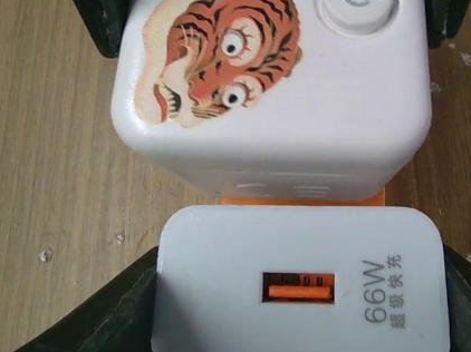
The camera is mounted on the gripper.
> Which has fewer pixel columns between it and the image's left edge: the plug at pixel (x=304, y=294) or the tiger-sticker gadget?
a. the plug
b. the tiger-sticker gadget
b
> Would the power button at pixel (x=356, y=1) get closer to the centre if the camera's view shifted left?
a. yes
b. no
b
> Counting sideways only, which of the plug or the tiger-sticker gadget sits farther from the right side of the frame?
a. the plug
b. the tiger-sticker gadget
b
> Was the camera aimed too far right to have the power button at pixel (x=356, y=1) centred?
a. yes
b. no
b
